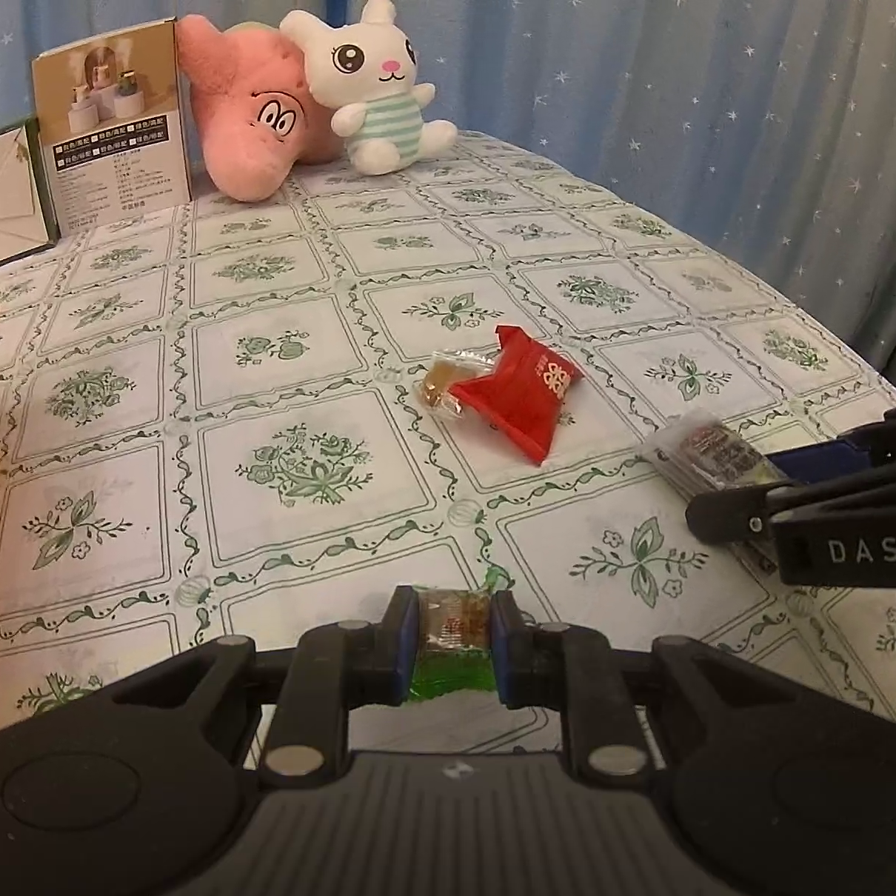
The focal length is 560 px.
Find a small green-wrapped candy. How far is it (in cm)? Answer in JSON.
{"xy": [454, 637], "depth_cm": 12.9}
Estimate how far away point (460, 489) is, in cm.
21.1
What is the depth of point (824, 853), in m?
0.037
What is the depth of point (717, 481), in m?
0.194
